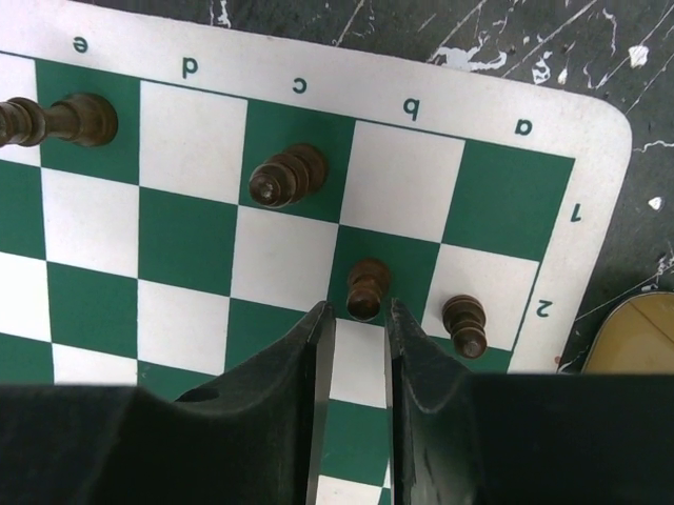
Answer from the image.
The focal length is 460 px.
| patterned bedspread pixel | Not in frame |
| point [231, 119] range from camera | 0.159m |
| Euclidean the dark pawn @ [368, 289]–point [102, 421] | 0.114m |
